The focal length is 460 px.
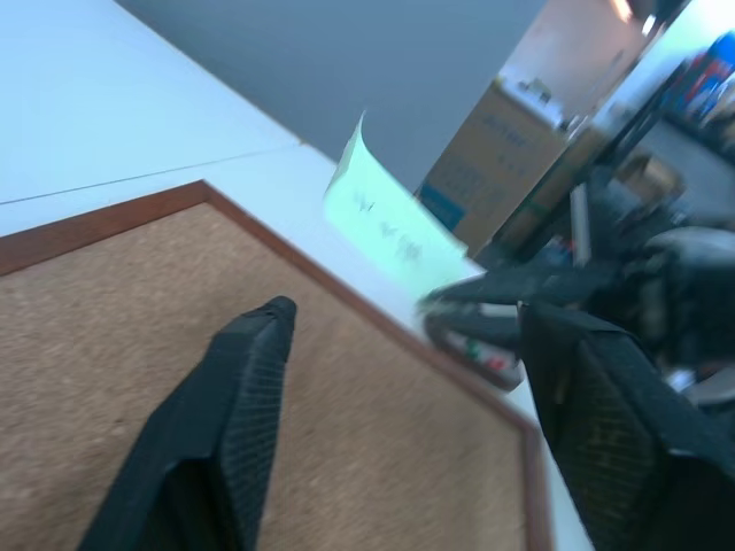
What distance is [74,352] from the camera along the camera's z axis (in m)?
0.17

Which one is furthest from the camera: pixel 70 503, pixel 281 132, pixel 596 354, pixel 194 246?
pixel 281 132

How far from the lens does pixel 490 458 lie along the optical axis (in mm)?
259

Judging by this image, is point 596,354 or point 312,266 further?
point 312,266

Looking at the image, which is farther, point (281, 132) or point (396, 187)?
point (281, 132)

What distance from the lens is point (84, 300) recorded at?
188 millimetres

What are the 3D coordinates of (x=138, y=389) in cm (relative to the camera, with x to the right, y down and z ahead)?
(-8.7, 4.2, 17.0)

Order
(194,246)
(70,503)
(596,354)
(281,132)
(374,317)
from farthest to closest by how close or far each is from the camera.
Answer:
(281,132) > (374,317) > (194,246) > (70,503) > (596,354)

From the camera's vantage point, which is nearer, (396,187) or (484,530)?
(396,187)

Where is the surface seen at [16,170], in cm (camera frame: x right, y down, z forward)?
(-18.7, -5.8, 23.7)

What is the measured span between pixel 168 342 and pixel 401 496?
0.406ft

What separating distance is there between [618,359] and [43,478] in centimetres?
15.6

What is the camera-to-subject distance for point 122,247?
223mm

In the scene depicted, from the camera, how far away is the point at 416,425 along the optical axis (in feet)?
0.80

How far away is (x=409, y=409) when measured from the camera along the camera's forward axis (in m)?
0.25

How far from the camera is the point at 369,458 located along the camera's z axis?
8.17 inches

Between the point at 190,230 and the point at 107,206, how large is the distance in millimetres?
48

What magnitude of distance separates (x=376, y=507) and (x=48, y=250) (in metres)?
0.18

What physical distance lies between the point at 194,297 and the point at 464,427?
0.557 ft

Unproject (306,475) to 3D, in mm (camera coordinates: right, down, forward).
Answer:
(-25, 80, 182)

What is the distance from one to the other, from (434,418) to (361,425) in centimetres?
5.6

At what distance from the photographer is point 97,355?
17.2 cm

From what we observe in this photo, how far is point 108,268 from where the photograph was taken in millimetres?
208
